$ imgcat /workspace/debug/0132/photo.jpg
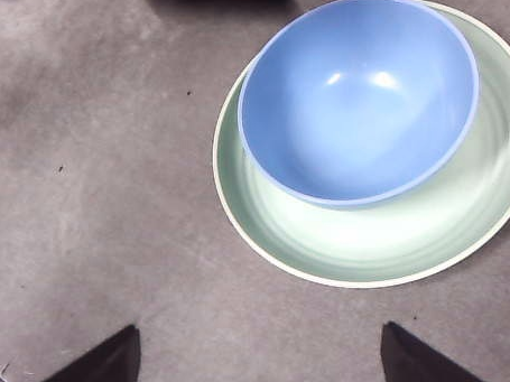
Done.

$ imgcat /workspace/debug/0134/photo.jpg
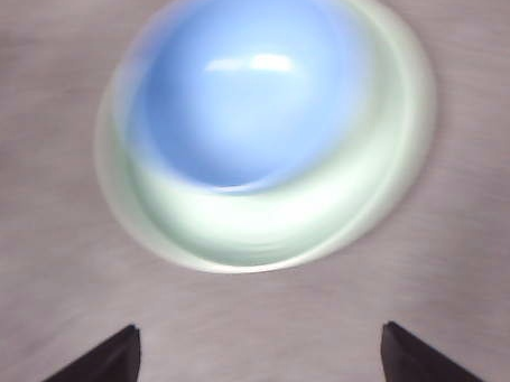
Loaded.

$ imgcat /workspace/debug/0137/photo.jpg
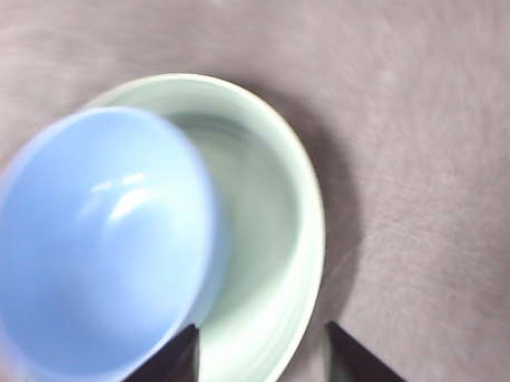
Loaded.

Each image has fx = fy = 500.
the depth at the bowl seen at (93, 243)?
29.0 cm.

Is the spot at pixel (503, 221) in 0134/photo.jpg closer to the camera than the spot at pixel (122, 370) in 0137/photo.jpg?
No.

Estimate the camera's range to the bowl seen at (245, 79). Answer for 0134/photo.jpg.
34.7 cm.

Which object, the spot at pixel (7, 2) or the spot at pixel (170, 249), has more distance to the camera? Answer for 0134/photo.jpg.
The spot at pixel (7, 2).

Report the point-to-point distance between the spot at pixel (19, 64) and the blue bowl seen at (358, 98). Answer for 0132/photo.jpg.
32.1 cm.

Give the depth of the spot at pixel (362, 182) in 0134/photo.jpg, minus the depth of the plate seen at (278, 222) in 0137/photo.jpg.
5.4 cm.

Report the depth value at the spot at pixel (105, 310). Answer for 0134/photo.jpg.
32.7 cm.

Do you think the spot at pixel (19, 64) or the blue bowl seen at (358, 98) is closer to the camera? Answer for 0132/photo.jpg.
The blue bowl seen at (358, 98).

